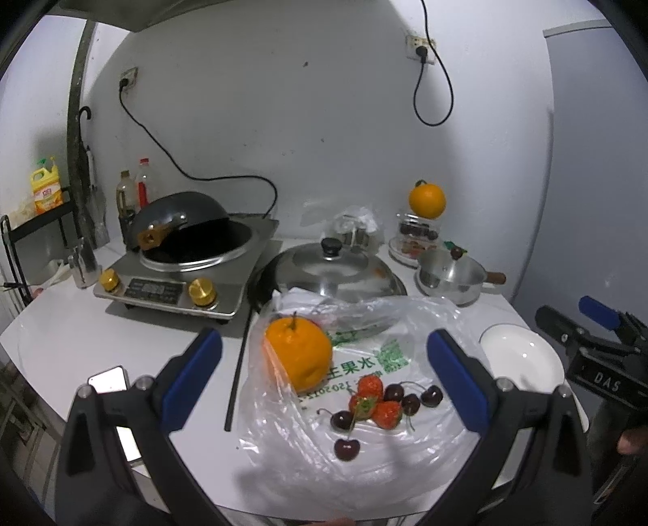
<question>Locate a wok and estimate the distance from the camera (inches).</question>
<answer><181, 208>, 19.0 inches</answer>
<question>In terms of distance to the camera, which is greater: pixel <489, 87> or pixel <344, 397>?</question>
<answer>Pixel <489, 87></answer>
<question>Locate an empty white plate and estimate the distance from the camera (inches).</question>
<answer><523, 360>, 11.8 inches</answer>
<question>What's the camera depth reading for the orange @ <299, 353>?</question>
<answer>10.2 inches</answer>
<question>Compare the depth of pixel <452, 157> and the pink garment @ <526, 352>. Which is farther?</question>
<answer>I don't see a pink garment.</answer>
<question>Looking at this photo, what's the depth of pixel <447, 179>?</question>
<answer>26.1 inches</answer>
